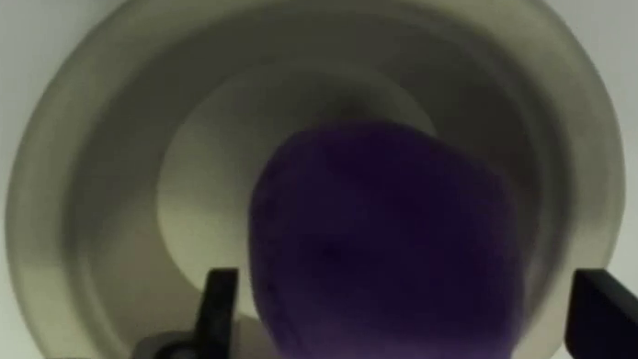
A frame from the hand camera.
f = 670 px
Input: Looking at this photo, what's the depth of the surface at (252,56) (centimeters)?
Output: 18.3 centimeters
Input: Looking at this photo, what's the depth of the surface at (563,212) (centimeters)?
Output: 18.5 centimeters
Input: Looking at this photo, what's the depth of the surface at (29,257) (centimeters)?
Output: 16.1 centimeters
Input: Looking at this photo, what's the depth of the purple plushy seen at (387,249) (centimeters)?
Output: 14.8 centimeters
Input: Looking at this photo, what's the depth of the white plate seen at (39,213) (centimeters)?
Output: 15.8 centimeters
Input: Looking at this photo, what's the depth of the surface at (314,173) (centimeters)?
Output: 15.5 centimeters
